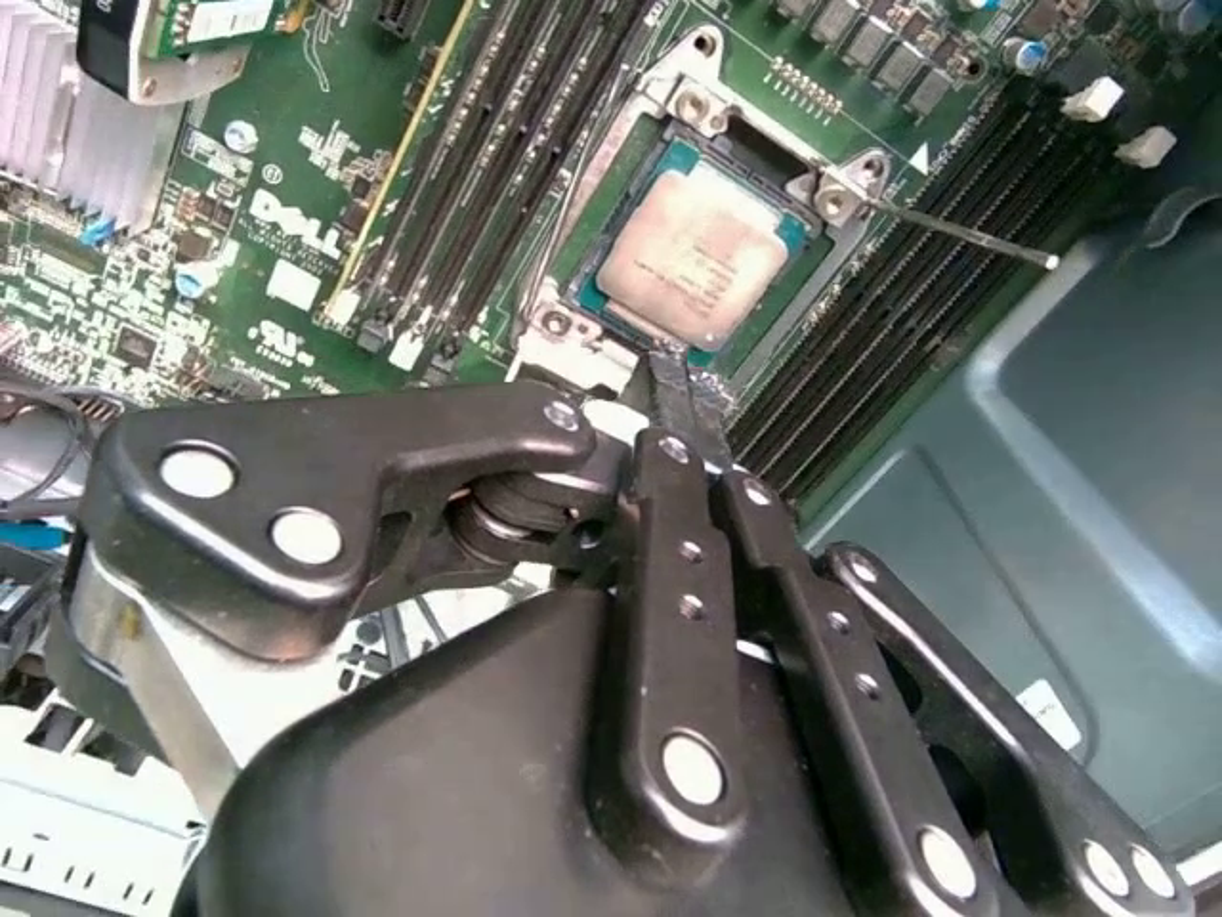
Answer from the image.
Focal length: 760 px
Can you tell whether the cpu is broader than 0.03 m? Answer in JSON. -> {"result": true}
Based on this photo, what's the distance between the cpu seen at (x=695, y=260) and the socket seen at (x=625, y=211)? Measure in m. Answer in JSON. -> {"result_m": 0.024}
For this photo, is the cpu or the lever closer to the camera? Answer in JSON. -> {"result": "lever"}
